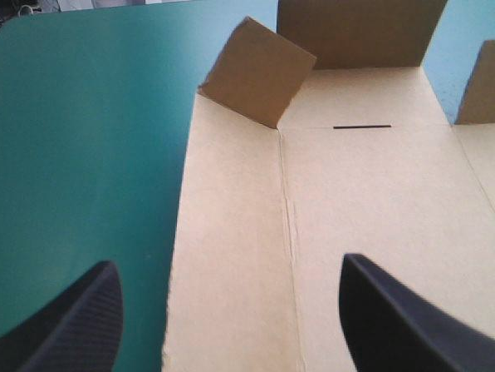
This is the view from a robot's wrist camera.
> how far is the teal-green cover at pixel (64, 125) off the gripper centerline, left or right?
Left 17.6 cm.
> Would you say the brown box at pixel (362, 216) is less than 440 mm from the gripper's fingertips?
Yes.
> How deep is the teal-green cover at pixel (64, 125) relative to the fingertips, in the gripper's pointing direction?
Roughly 34.6 cm.
